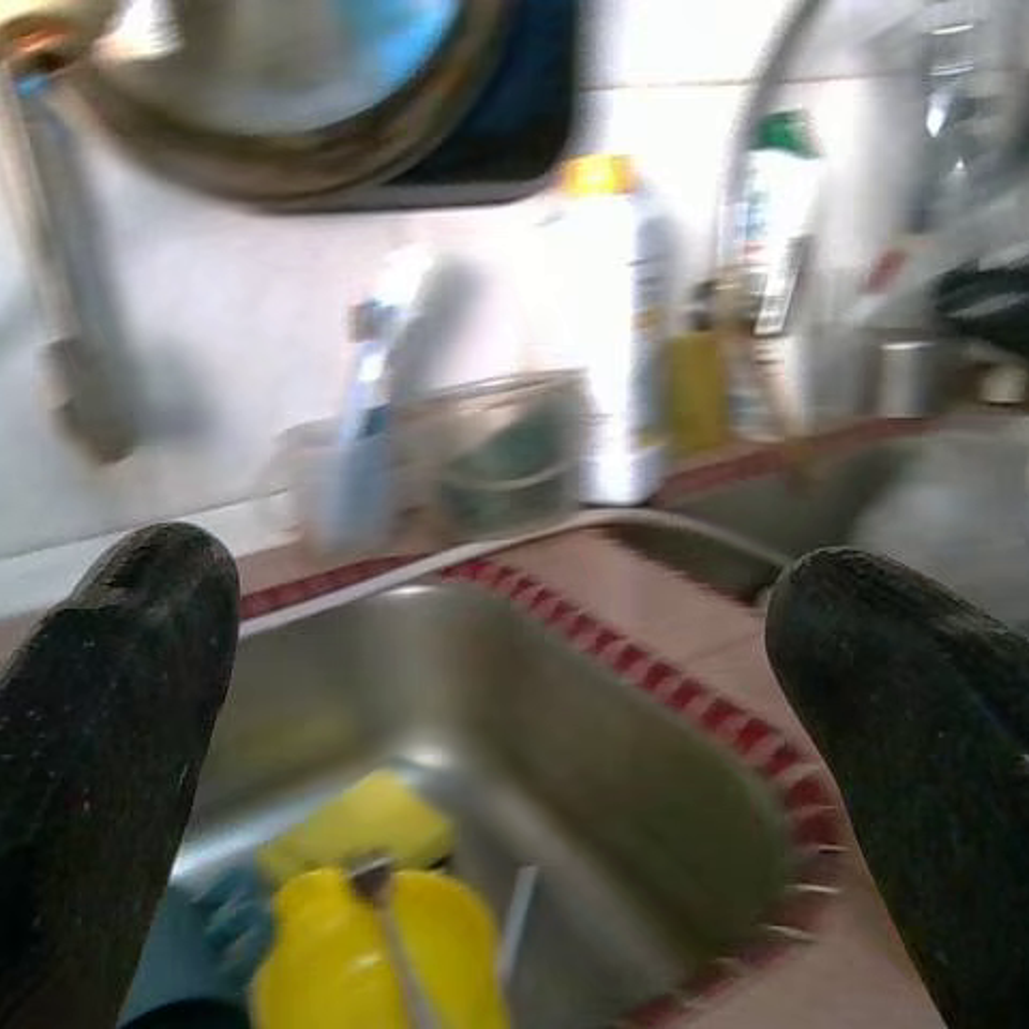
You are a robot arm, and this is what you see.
Along its longest axis, the white bottle measures 0.229 m.
The width of the white bottle is 0.075 m.
The yellow cup lies at roughly 0.381 m from the camera.
